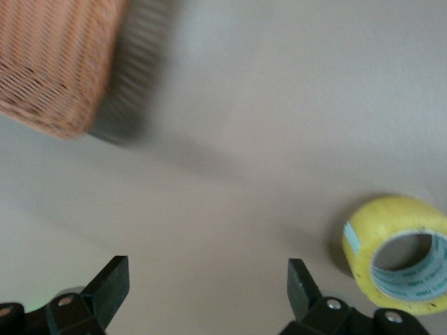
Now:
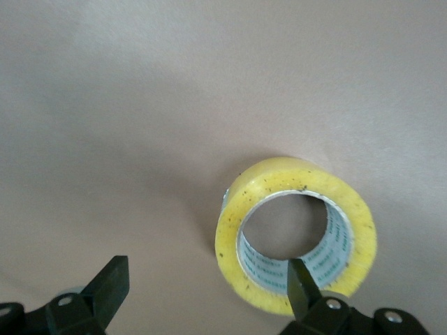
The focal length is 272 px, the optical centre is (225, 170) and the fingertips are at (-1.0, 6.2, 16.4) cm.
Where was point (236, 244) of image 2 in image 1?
[370, 268]
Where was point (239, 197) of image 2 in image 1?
[372, 237]
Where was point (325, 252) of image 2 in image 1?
[434, 266]
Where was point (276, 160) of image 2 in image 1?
[392, 203]
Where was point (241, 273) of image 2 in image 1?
[374, 287]
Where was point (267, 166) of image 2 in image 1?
[388, 211]
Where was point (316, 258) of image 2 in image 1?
[425, 270]
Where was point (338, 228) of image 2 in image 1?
[445, 249]
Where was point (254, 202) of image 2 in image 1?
[384, 240]
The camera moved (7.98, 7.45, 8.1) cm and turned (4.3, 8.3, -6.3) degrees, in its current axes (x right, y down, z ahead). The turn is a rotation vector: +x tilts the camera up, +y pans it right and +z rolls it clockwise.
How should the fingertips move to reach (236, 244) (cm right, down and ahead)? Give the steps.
In image 1: (370, 268)
Lens distortion: small
Without the rotation = (370, 268) rotated by (-4.3, -8.3, 6.3) degrees = (314, 298)
Parallax in x = 314 - 236 = 78 px
Pixels from centre = 314 - 225 = 89 px
Depth = (focal length × move right - pixels from centre × move ahead) / parallax = (272 × 7.98 - 89 × 8.1) / 78 = (2170.56 - 720.9) / 78 = 1449.66 / 78 = 18.6 cm
Right of the camera = (x - centre x) × depth / focal length = (236 - 225) × 18.6 / 272 = 0.8 cm
Down from the camera = (y - centre y) × depth / focal length = (244 - 170) × 18.6 / 272 = 5.1 cm
Offset = (right, down, depth) - fingertips = (0.8, 5.1, 18.6) - (-1.0, 6.2, 16.4) = (1.8, -1.1, 2.2) cm
Between the fingers? no
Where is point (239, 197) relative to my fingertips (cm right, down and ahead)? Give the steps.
In image 1: (372, 237)
Lens distortion: small
Without the rotation = (372, 237) rotated by (-4.3, -8.3, 6.3) degrees = (318, 267)
Parallax in x = 318 - 239 = 79 px
Pixels from centre = 318 - 225 = 93 px
Depth = (focal length × move right - pixels from centre × move ahead) / parallax = (272 × 7.98 - 93 × 8.1) / 79 = (2170.56 - 753.3) / 79 = 1417.26 / 79 = 17.9 cm
Right of the camera = (x - centre x) × depth / focal length = (239 - 225) × 17.9 / 272 = 0.9 cm
Down from the camera = (y - centre y) × depth / focal length = (197 - 170) × 17.9 / 272 = 1.8 cm
Offset = (right, down, depth) - fingertips = (0.9, 1.8, 17.9) - (-1.0, 6.2, 16.4) = (1.9, -4.4, 1.5) cm
Between the fingers? no
